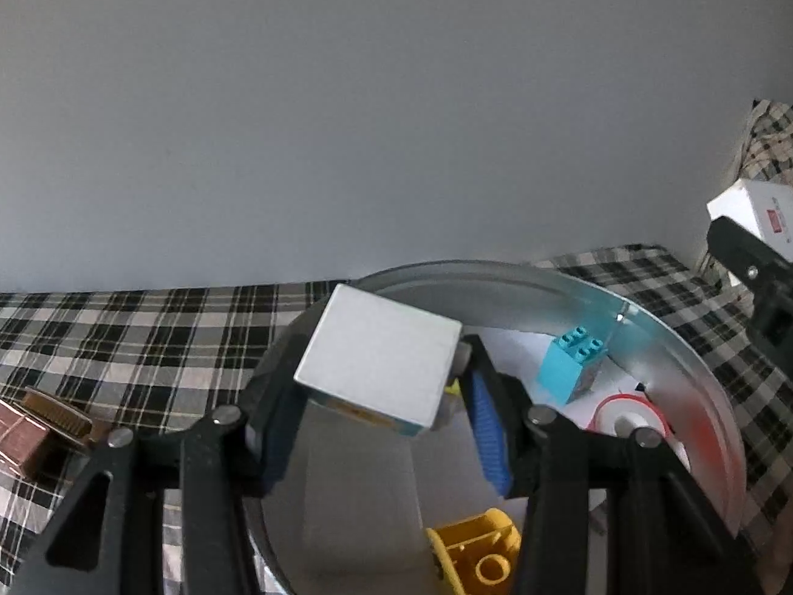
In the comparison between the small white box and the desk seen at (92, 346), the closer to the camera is the small white box.
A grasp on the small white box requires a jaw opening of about 0.04m.
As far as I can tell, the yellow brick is 0.10m from the camera.
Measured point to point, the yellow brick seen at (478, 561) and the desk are 0.32m apart.
